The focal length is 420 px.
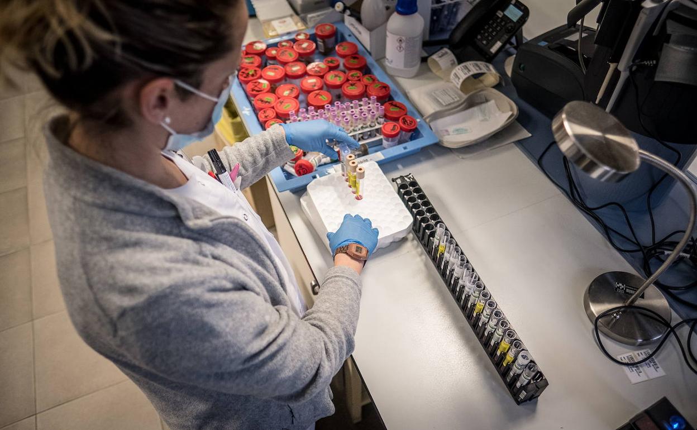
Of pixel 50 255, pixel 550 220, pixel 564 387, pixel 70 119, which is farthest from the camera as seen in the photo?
pixel 50 255

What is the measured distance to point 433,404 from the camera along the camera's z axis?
831mm

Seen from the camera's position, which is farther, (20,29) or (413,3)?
(413,3)

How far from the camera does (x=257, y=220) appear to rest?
0.92 m

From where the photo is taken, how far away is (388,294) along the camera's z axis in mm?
980

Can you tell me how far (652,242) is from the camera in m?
1.04

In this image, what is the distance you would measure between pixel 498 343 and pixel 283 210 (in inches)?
25.1

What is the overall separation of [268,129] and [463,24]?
32.4 inches

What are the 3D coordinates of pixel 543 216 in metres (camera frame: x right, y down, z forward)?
(0.52, 0.00, 1.11)

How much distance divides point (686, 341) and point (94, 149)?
1.14m

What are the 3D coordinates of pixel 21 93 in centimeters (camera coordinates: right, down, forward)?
(-34, -12, 43)

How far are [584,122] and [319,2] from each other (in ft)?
4.76

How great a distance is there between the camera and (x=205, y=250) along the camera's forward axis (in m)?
0.58

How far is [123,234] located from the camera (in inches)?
20.2

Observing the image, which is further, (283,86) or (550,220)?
(283,86)

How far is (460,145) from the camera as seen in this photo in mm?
1257

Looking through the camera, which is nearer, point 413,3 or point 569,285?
point 569,285

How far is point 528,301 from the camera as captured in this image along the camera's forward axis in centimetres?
96

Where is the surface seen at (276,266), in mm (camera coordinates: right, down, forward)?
(-127, 91, 731)

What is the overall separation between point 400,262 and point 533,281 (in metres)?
0.32

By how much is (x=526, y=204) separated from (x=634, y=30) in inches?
19.2

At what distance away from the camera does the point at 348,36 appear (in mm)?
1627

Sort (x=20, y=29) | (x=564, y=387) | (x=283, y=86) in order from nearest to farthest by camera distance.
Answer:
(x=20, y=29) < (x=564, y=387) < (x=283, y=86)
